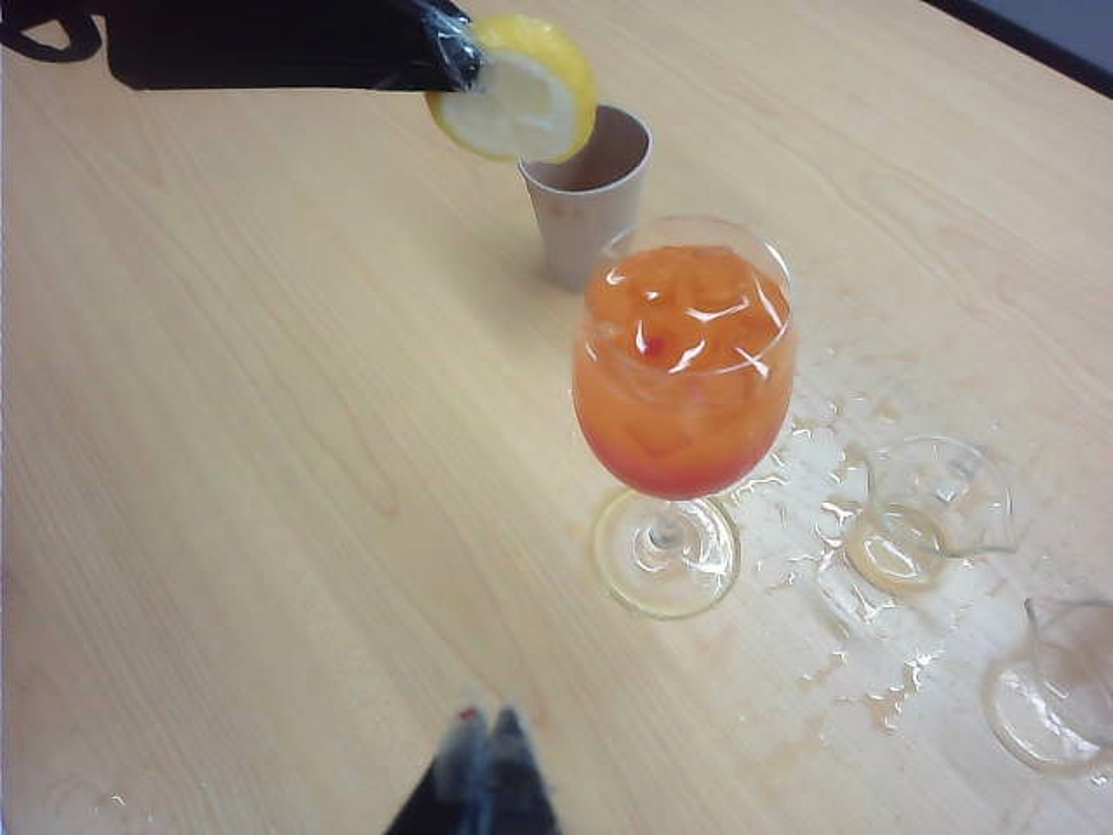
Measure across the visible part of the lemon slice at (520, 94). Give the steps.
Actual size ~ 3.6 cm
Edge pixels: (484, 153), (561, 31)
Size in pixels = sqrt((561 - 484)**2 + (153 - 31)**2) = 144 px
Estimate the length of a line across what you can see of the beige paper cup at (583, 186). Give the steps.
Actual size ~ 8.6 cm
Edge pixels: (542, 238), (638, 119)
Size in pixels = sqrt((638 - 542)**2 + (238 - 119)**2) = 153 px
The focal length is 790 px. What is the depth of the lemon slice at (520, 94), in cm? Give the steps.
Distance from the camera = focal length * actual size / size in pixels = 790 * 3.6 / 144 = 19.8 cm
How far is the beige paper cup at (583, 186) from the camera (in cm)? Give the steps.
Distance from the camera = focal length * actual size / size in pixels = 790 * 8.6 / 153 = 44.4 cm
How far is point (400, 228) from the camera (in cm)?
54.5
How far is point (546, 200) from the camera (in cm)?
43.3
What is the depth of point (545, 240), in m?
0.48
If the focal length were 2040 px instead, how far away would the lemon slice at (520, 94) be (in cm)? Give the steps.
Distance from the camera = focal length * actual size / size in pixels = 2040 * 3.6 / 144 = 51.0 cm
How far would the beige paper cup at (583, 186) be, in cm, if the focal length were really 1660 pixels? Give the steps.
Distance from the camera = focal length * actual size / size in pixels = 1660 * 8.6 / 153 = 93.3 cm
